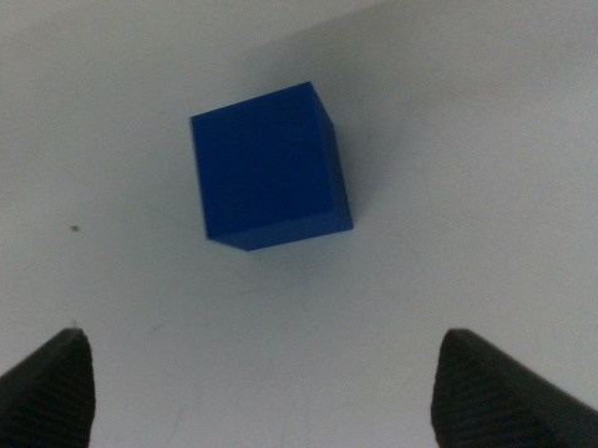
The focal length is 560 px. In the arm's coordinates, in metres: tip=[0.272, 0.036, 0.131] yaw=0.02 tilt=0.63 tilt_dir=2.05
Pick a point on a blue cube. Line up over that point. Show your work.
Blue cube: pixel (273, 193)
Where the gripper would land: (340, 361)
Error right in the picture ≈ -0.016 m
Error up in the picture ≈ 0.062 m
Picture right, in the arm's axes = (cos(yaw), sin(yaw)) = (cos(0.02), sin(0.02)) = (1.000, 0.020)
Picture up, in the arm's axes = (-sin(yaw), cos(yaw)) = (-0.020, 1.000)
Move = error right × picture right + error up × picture up = -0.016 × (1.000, 0.020) + 0.062 × (-0.020, 1.000) = (-0.017, 0.062) m
Goal = tip + move = (0.272, 0.036) + (-0.017, 0.062) = (0.255, 0.098) m
Distance to move = √((-0.017)² + 0.062²) = 0.064 m
Lined up before moving (within 0.02 m)? 0.064 ≥ 0.02, so no
